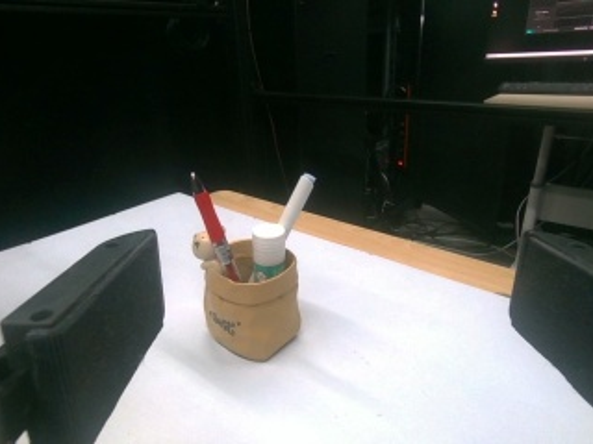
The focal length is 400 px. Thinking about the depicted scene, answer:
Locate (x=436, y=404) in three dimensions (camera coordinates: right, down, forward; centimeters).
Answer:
(9.9, 13.0, 28.5)

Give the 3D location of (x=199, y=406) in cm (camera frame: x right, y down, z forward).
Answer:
(-7.1, 13.4, 28.9)

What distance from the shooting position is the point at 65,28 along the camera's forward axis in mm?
1049

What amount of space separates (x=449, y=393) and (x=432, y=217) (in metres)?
2.06

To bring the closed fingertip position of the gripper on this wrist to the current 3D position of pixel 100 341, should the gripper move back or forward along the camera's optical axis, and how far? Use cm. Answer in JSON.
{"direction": "back", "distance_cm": 4.4}

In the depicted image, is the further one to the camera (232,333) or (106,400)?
(232,333)

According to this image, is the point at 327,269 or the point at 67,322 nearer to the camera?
the point at 67,322

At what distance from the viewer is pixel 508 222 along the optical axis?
1.80m

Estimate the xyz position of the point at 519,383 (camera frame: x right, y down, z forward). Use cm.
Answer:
(16.7, 12.2, 30.0)

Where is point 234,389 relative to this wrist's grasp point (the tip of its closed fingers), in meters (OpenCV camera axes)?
(-0.055, 0.119, 0.191)

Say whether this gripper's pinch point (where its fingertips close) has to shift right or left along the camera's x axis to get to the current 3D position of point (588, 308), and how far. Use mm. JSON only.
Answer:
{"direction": "right", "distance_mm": 45}

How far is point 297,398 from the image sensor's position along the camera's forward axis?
11.58 inches

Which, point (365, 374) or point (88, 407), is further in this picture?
point (365, 374)

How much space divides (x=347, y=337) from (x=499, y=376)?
12.1cm

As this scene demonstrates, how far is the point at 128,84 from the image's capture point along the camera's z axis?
1227 mm

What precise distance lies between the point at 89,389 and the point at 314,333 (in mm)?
309

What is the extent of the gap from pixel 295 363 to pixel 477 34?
73.01 inches

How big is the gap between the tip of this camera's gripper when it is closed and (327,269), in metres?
0.36

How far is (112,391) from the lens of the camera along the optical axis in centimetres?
7.2

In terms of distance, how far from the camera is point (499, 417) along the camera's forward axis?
0.27 meters

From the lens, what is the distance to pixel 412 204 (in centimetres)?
226.6

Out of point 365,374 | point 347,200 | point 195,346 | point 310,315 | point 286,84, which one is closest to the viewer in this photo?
point 365,374

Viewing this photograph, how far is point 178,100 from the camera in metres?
1.40

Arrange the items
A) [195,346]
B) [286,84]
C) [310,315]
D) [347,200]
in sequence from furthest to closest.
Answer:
[347,200] → [286,84] → [310,315] → [195,346]

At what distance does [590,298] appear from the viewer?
0.238 ft

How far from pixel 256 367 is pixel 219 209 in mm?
365

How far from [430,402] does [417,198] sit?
2.00 metres
